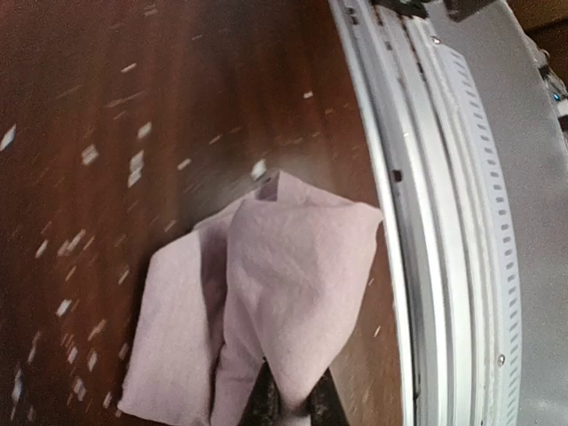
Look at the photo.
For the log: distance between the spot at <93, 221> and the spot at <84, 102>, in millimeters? 53 millimeters.
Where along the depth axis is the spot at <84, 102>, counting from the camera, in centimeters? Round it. 10 centimeters.
